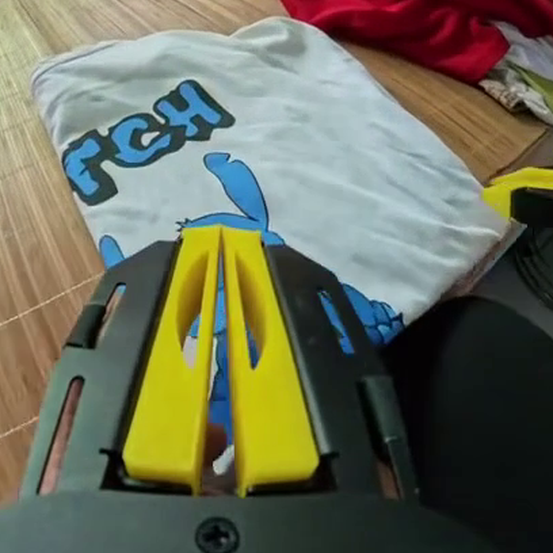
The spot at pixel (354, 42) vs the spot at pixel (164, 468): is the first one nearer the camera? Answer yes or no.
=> No.
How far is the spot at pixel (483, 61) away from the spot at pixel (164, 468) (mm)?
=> Around 671 mm.
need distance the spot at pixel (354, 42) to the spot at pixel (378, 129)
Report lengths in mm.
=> Around 274 mm.
